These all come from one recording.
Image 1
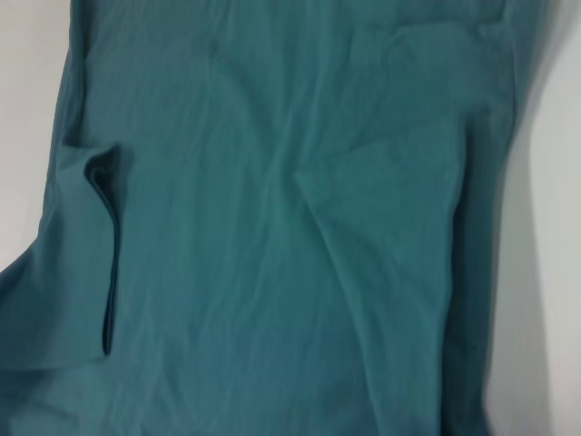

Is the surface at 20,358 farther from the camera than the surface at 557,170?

Yes.

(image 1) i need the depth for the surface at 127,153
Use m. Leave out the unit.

0.437

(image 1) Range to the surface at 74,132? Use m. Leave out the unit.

0.507

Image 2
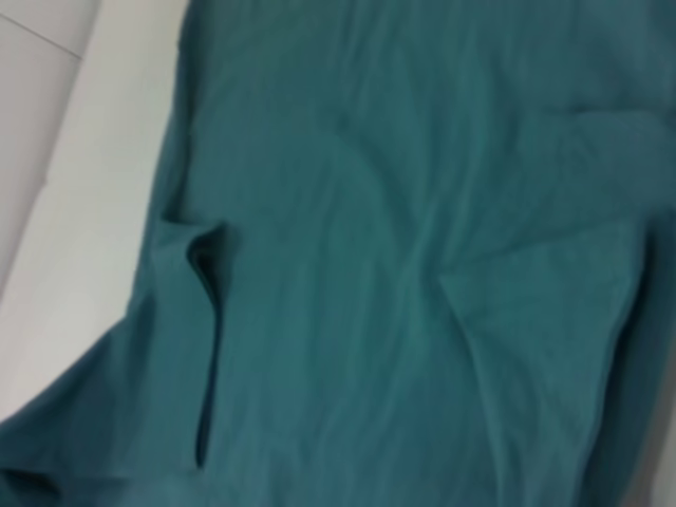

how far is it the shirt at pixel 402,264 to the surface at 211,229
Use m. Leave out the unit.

0.194

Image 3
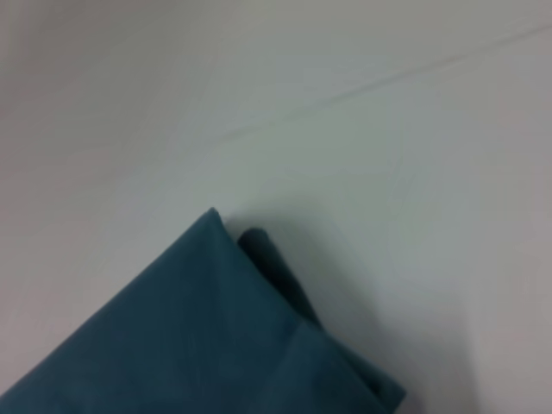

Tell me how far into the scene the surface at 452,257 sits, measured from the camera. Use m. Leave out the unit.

0.259

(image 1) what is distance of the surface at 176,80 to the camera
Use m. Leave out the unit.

0.416

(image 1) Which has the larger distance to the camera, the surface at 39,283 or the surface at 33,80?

surface at 33,80

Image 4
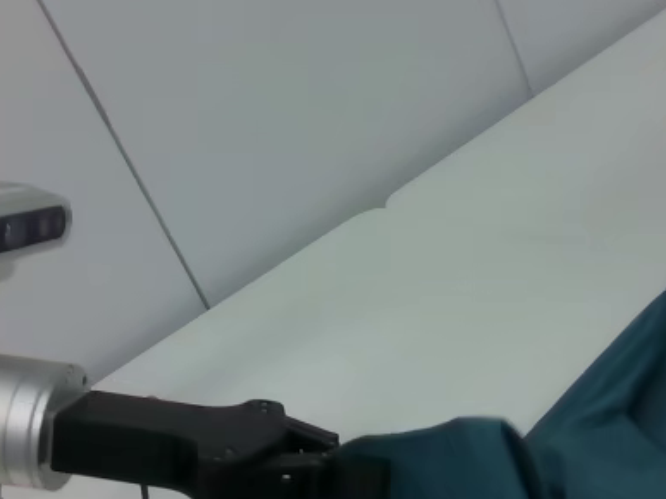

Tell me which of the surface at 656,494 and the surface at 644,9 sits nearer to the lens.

surface at 656,494

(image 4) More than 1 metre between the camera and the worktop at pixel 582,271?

No.

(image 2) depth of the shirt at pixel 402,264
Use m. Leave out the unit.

0.313

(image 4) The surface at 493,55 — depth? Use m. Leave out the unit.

1.005

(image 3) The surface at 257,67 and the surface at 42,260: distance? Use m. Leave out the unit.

0.240

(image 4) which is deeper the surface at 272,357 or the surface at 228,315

surface at 228,315

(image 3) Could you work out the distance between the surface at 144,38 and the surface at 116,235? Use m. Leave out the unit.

0.280

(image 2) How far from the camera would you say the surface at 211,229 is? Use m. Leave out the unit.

0.461

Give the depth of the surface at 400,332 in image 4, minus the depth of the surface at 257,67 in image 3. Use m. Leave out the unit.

0.259

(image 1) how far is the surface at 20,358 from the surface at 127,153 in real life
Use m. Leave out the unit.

0.187

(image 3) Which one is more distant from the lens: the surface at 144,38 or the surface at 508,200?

surface at 144,38

